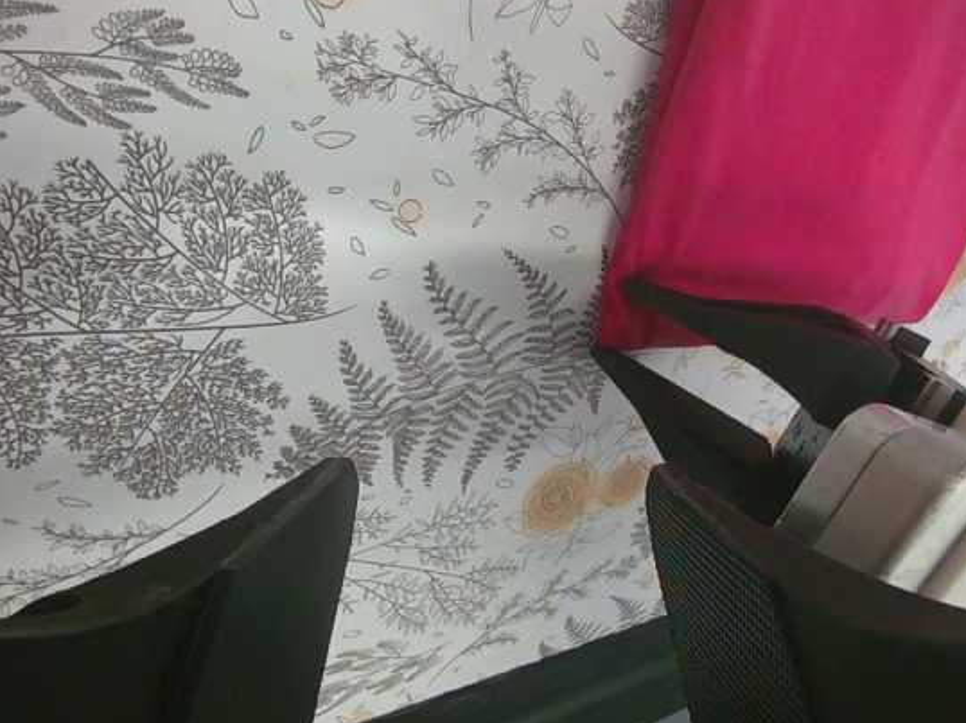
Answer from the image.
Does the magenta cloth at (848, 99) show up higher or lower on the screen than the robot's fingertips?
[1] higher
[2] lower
[1]
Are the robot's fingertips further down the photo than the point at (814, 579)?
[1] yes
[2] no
[2]
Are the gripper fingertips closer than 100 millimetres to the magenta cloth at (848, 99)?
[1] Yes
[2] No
[2]
